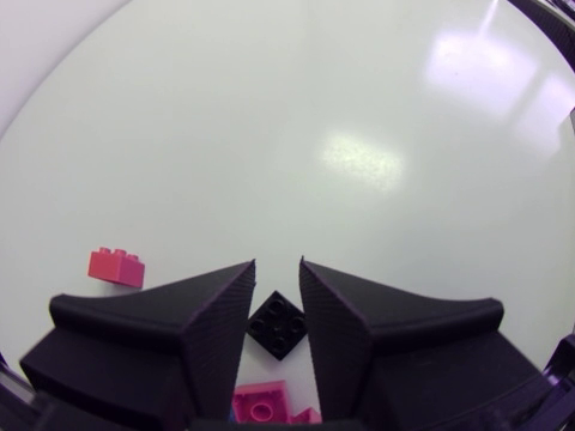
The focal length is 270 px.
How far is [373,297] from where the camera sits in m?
0.068

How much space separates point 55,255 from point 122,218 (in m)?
0.096

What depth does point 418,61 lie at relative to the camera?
0.240m

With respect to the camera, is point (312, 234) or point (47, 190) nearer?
point (312, 234)

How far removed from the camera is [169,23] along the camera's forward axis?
1.019 feet

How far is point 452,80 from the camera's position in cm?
22.7

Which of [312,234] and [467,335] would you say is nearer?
[467,335]

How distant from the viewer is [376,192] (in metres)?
0.192

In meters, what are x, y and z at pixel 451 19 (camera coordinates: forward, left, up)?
(0.276, -0.256, 0.288)

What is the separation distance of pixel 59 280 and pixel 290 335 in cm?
21.8

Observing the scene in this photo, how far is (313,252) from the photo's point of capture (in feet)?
0.594

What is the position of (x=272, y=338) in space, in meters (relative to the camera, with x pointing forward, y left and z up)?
(0.147, 0.008, -0.072)

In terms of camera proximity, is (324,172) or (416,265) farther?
(324,172)

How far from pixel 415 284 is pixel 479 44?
13.64 inches

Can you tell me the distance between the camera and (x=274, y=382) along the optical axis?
0.148 meters

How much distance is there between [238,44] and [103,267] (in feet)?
0.882

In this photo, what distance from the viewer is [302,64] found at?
244 millimetres
